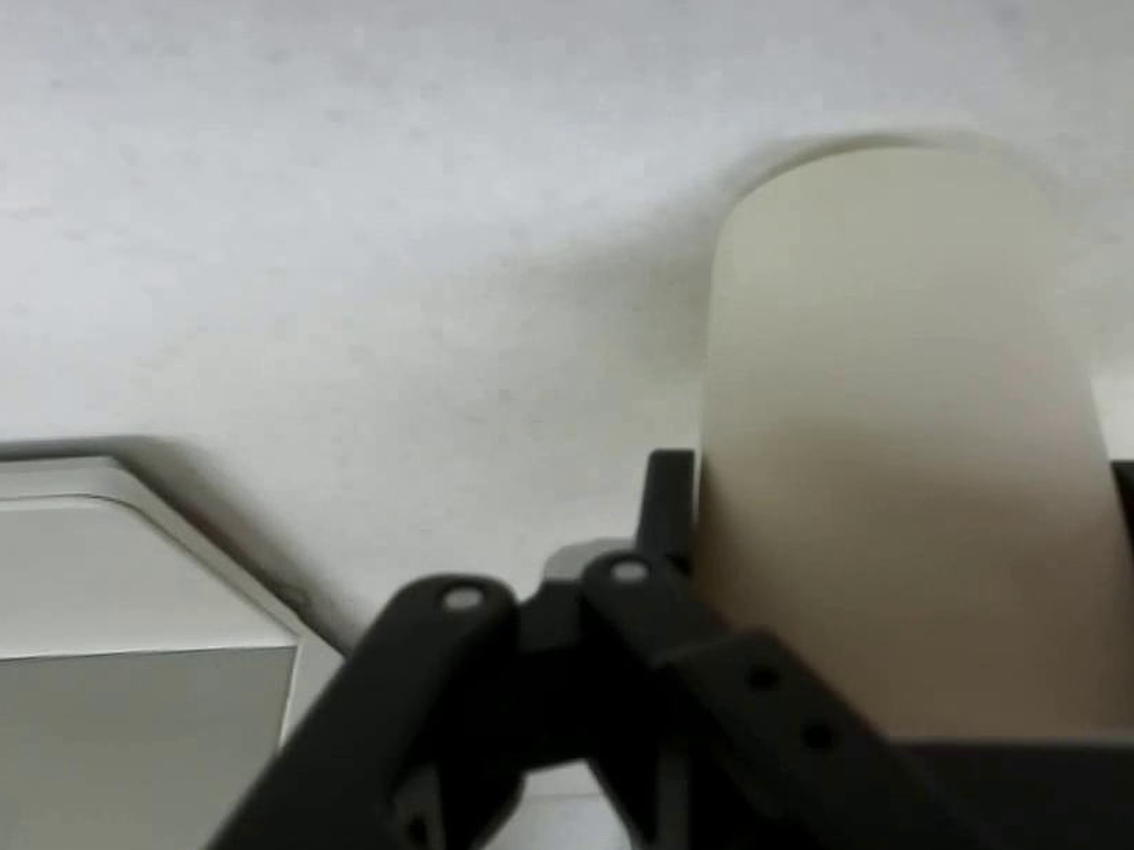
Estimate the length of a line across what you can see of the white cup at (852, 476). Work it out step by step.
Actual size ≈ 5.5 cm
Edges: (704, 507), (1098, 427)
Size in pixels = sqrt((1098 - 704)^2 + (507 - 427)^2) = 402 px
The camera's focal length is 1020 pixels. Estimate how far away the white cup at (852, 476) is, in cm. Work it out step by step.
Depth = focal length * actual size / size in pixels = 1020 * 5.5 / 402 = 14.0 cm
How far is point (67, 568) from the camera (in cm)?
25.1
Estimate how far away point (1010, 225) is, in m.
0.153
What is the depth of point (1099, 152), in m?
0.173
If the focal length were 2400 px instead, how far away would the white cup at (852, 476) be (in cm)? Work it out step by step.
Depth = focal length * actual size / size in pixels = 2400 * 5.5 / 402 = 32.8 cm
